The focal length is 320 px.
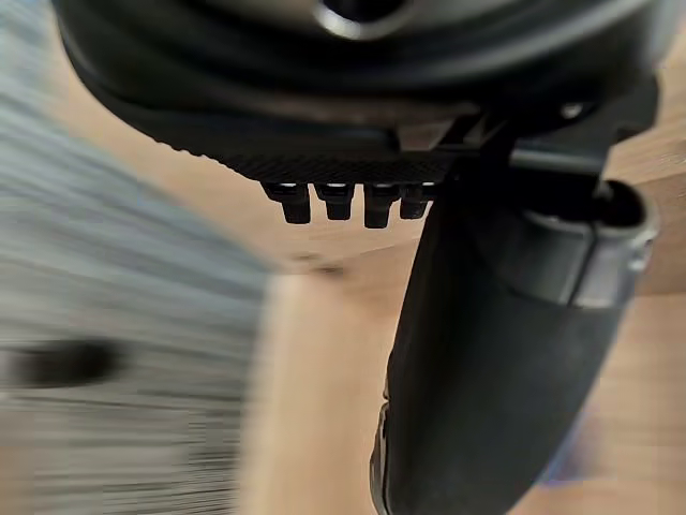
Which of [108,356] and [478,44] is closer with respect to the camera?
[478,44]

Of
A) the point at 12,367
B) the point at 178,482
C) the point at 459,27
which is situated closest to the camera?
the point at 459,27

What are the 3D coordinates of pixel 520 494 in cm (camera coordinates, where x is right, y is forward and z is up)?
(3.1, 6.1, -4.2)

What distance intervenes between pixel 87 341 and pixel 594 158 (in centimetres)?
69.5

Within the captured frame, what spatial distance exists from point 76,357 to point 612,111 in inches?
27.47

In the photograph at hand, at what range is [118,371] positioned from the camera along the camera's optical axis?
1.821 feet

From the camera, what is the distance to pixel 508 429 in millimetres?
53

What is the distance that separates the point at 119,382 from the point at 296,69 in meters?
0.689

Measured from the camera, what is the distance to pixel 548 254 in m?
0.042

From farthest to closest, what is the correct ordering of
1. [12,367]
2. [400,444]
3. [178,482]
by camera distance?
[178,482]
[12,367]
[400,444]

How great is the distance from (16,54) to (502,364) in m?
0.824

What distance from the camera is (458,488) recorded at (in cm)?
6.1

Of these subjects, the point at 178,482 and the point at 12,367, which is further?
the point at 178,482

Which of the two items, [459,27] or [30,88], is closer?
[459,27]

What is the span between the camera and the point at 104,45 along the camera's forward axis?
0.039 m

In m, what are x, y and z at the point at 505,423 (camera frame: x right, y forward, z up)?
(0.025, 0.053, -0.025)

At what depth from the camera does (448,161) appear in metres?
0.059

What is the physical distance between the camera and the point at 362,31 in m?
0.037

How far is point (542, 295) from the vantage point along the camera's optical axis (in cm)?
4.4

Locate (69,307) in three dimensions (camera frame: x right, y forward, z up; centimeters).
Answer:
(-46.8, 51.8, -5.5)

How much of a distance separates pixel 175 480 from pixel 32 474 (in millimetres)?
216

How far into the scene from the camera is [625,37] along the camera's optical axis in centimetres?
3.5

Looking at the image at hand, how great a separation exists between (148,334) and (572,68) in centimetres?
70.9
